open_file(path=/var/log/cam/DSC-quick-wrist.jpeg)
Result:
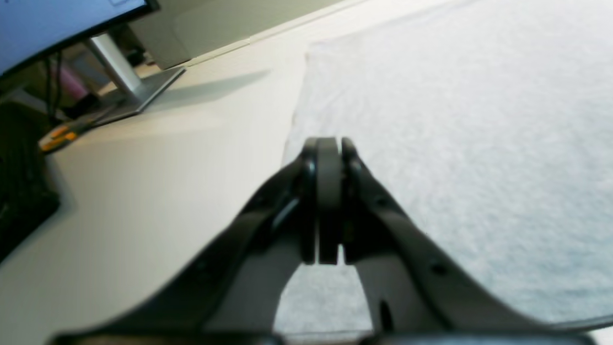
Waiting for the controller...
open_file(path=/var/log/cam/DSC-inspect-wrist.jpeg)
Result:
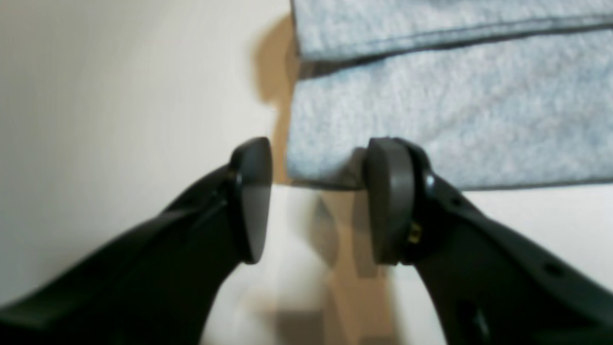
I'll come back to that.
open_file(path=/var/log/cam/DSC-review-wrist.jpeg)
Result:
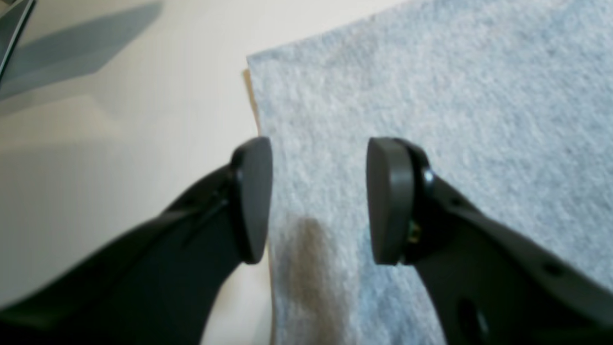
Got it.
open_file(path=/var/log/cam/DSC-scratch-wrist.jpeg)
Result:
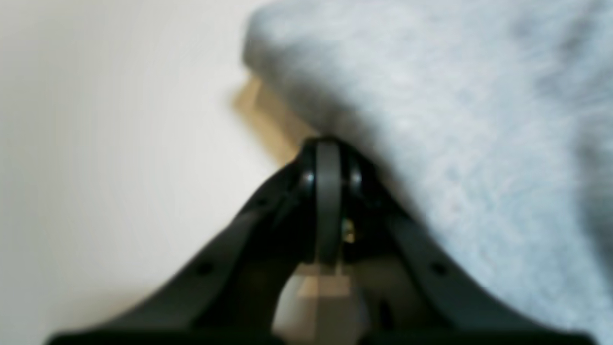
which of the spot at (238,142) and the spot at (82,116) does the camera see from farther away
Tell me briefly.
The spot at (82,116) is the farther one.

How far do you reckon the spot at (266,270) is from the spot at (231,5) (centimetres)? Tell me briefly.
approx 10.7 cm

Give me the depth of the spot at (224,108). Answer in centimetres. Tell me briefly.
Estimated at 12.5 cm.

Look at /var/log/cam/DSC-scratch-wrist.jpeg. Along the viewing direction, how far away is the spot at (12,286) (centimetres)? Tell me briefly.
Around 15.4 cm.

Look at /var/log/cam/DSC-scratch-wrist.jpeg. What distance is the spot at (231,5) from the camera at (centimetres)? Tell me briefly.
Somewhere near 12.5 cm.

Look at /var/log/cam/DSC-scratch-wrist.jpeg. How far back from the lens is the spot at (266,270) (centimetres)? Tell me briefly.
It's 8.1 cm away.

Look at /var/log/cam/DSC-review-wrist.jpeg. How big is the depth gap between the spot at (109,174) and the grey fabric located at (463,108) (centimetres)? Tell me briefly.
The spot at (109,174) sits 11.1 cm further back.

